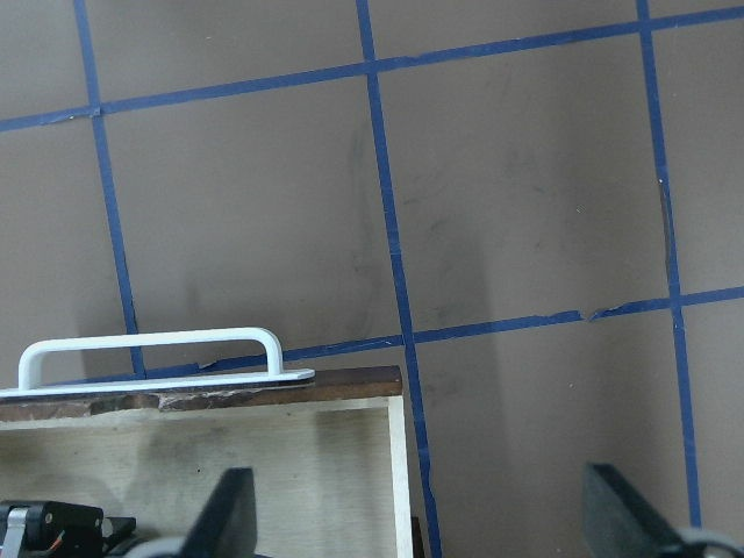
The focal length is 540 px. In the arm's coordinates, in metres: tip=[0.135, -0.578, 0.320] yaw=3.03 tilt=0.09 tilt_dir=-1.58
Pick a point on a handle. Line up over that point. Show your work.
Handle: pixel (29, 365)
Where the gripper would land: (400, 378)
Gap right in the image ≈ -0.236 m
Gap up in the image ≈ 0.008 m
Image right, in the arm's axes = (cos(yaw), sin(yaw)) = (cos(3.03), sin(3.03)) = (-0.994, 0.111)
Image up, in the arm's axes = (-sin(yaw), cos(yaw)) = (-0.111, -0.994)
Move = gap right * image right + gap up * image up = -0.236 * (-0.994, 0.111) + 0.008 * (-0.111, -0.994) = (0.234, -0.034) m
Goal = tip + move = (0.135, -0.578) + (0.234, -0.034) = (0.369, -0.612) m
Length of the move = sqrt(0.234^2 + (-0.034)^2) = 0.236 m
Lined up before moving (within 0.02 m)? 0.236 >= 0.02, so no
